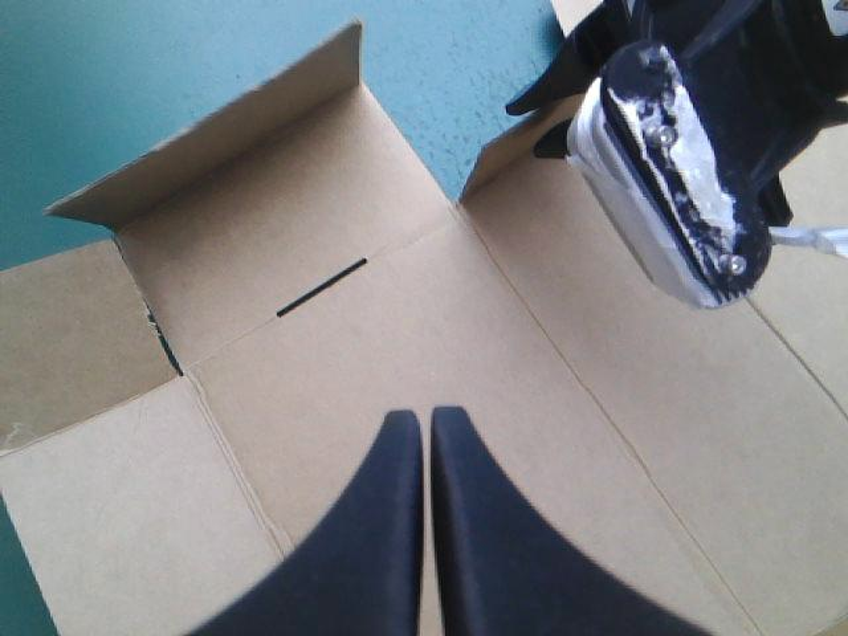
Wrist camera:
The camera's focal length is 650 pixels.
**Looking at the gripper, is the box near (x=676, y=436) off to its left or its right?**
right

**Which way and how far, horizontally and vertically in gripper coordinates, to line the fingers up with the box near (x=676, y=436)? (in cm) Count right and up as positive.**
(13.4, -12.3)

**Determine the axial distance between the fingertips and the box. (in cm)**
19.0

